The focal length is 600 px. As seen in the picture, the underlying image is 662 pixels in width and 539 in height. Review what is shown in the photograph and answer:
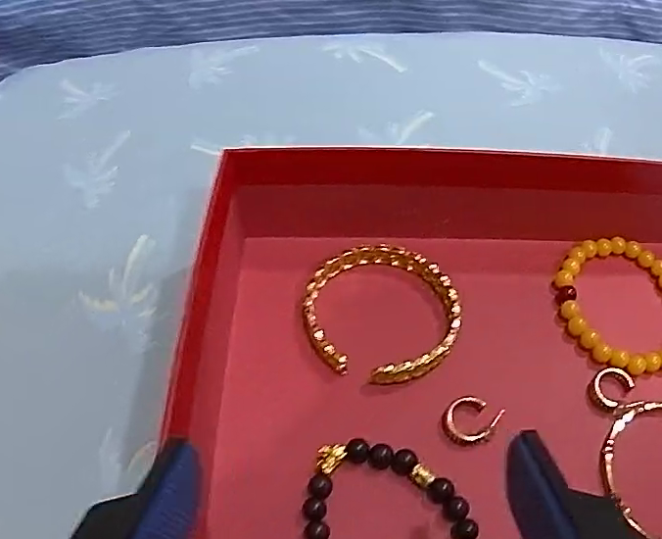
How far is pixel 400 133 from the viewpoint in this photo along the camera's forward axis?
0.992 feet

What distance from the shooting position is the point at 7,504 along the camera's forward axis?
0.613ft

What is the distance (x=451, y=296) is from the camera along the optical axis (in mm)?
223

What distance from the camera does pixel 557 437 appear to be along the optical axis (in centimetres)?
19.6

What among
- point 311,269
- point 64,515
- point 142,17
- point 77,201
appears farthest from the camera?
point 142,17

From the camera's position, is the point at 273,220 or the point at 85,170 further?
the point at 85,170

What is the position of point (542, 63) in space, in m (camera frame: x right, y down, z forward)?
(0.130, -0.129, 0.344)

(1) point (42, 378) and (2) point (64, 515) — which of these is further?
(1) point (42, 378)

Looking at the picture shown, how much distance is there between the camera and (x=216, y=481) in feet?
0.626

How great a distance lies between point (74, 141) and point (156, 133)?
0.163ft

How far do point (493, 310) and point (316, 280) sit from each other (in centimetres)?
7.0

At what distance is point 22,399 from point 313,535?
0.128 metres

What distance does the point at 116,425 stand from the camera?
207mm

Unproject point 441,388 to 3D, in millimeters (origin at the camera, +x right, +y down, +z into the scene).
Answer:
(39, 42, 210)

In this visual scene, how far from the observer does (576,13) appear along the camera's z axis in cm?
38.5

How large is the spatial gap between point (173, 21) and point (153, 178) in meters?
0.177

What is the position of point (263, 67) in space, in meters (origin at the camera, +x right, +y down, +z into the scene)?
(-0.041, -0.122, 0.348)

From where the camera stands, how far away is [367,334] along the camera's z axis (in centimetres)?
22.4

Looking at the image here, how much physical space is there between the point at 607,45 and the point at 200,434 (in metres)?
0.354

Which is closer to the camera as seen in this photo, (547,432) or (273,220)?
(547,432)

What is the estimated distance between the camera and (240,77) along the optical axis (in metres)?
0.341

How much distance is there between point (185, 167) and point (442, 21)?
22.5 centimetres

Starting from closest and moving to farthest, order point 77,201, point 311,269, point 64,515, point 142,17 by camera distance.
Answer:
point 64,515 < point 311,269 < point 77,201 < point 142,17
